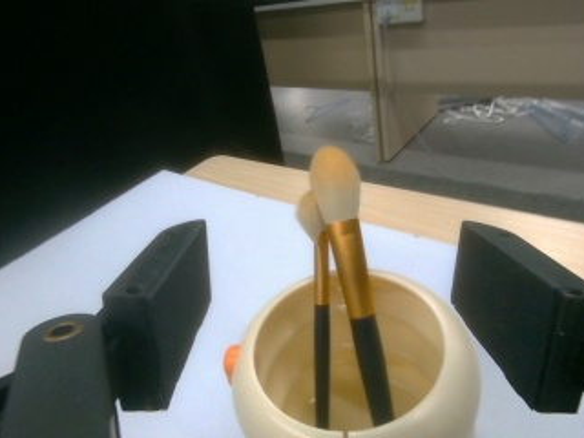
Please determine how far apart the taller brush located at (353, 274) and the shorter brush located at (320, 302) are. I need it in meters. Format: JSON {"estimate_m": 0.022}
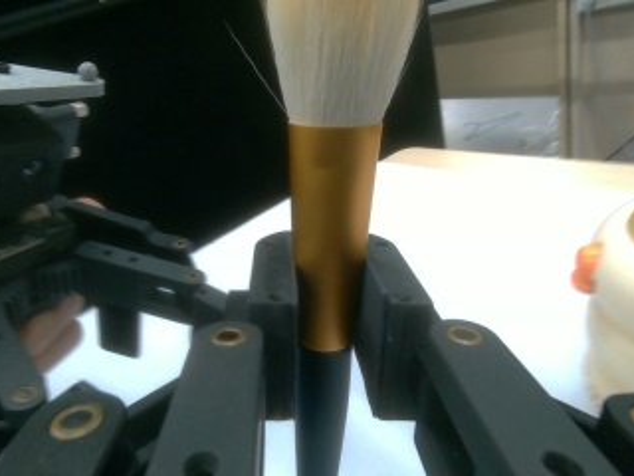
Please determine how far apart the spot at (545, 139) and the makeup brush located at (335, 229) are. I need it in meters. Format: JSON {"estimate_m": 2.351}
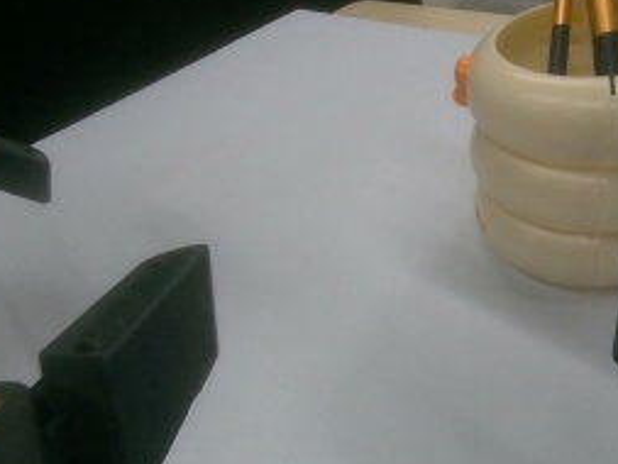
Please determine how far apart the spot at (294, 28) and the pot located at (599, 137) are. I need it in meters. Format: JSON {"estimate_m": 0.468}
